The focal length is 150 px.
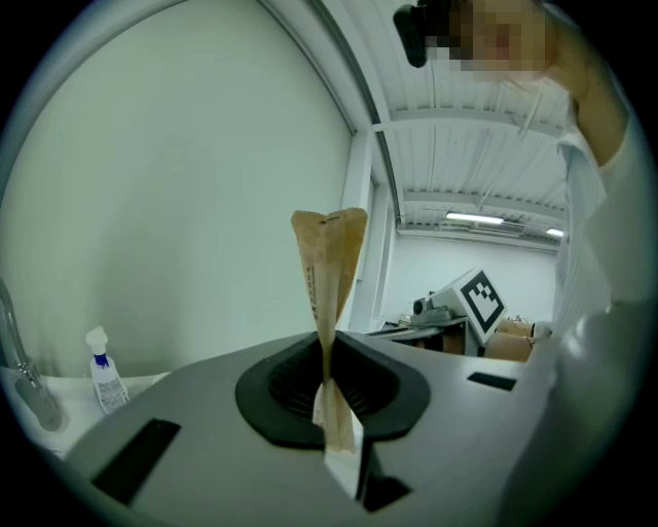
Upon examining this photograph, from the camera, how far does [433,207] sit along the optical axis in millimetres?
2756

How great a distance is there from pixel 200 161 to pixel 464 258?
456.6 centimetres

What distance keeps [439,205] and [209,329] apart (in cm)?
352.8

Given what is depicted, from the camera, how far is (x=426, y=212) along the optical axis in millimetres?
3054

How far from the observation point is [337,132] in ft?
3.396

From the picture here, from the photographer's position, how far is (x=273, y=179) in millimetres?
606

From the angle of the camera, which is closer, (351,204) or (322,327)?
(322,327)

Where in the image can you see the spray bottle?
(105, 372)

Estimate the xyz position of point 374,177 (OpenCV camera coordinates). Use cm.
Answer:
(65.7, -114.3, 195.6)

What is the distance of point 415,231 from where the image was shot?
3.453 m

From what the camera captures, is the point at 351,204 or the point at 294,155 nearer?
the point at 294,155

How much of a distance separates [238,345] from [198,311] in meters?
0.221

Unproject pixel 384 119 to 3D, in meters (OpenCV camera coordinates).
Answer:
(0.546, -1.350, 1.141)

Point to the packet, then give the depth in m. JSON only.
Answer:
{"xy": [330, 277], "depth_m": 0.093}

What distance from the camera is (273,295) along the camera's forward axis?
2.226ft

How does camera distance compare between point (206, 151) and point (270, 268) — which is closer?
point (206, 151)

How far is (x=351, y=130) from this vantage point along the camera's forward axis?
1.210 meters

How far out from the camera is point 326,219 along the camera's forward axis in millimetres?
98

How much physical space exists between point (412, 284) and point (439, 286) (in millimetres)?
653
